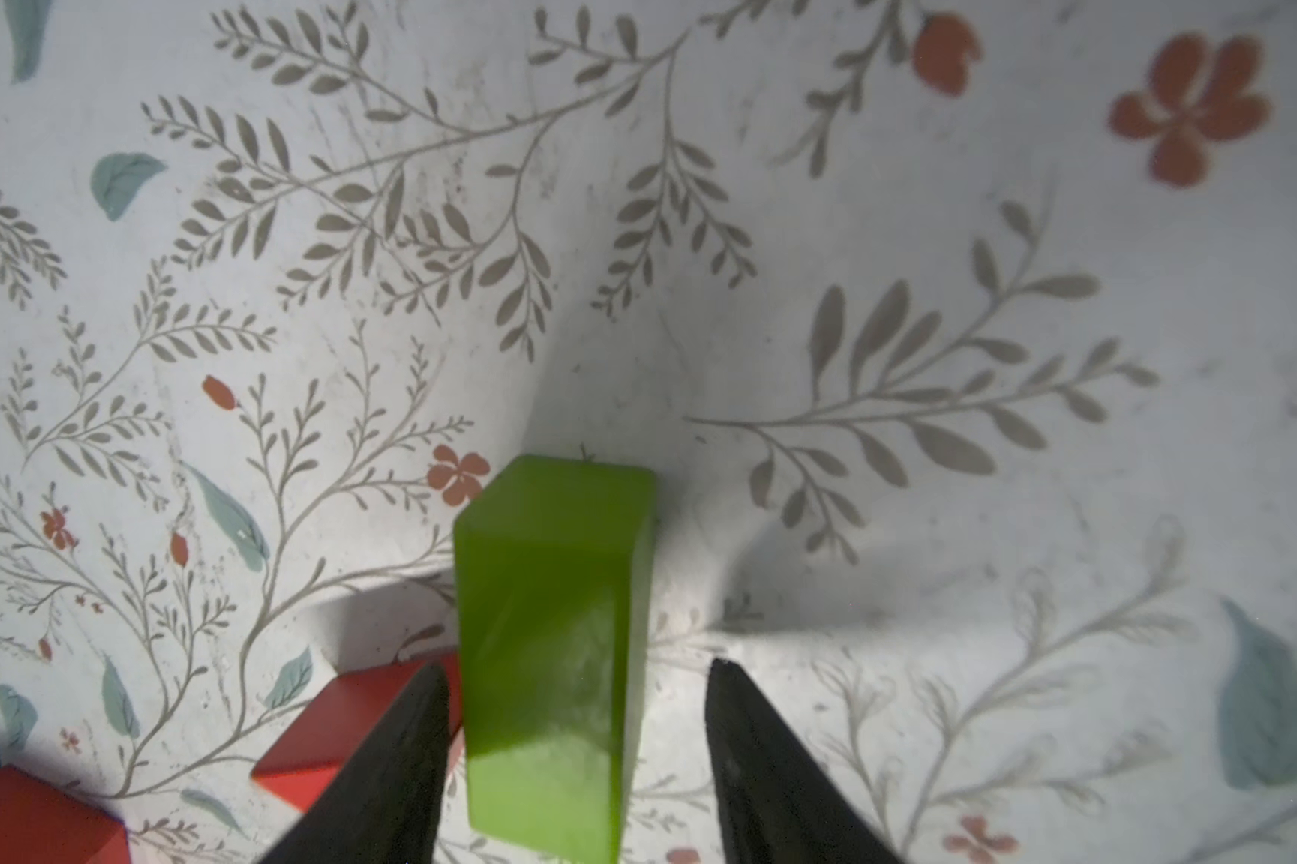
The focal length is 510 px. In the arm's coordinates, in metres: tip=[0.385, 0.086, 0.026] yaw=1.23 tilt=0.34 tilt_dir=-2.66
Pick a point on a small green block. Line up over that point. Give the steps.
Small green block: at (550, 649)
Spot straight below the gripper: (588, 693)
Offset right in the image ≈ -0.003 m
Offset up in the image ≈ 0.017 m
Image right, in the arm's axes = (cos(yaw), sin(yaw)) = (cos(1.23), sin(1.23)) = (0.334, 0.942)
Image up, in the arm's axes = (-sin(yaw), cos(yaw)) = (-0.942, 0.334)
Move = offset right × image right + offset up × image up = -0.003 × (0.334, 0.942) + 0.017 × (-0.942, 0.334) = (-0.017, 0.003) m
Target = tip + move = (0.385, 0.086) + (-0.017, 0.003) = (0.368, 0.089) m
Length of the move = √((-0.017)² + 0.003²) = 0.017 m
Lined up before the move (within 0.02 m)? 0.017 < 0.02, so yes
